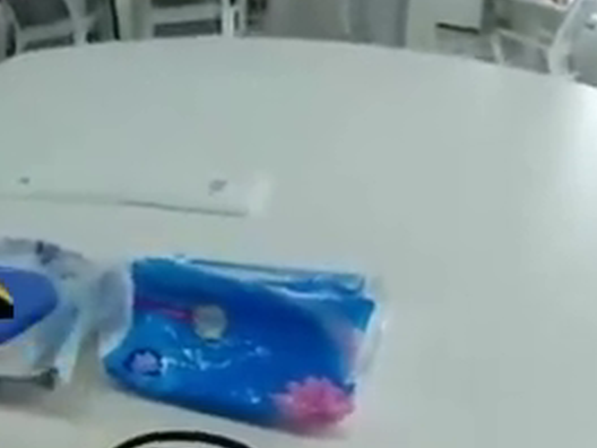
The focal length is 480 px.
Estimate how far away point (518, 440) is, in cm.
20.6
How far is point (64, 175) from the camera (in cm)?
42.8
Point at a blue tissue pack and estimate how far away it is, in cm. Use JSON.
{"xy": [238, 340], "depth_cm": 25.0}
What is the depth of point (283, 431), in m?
0.22
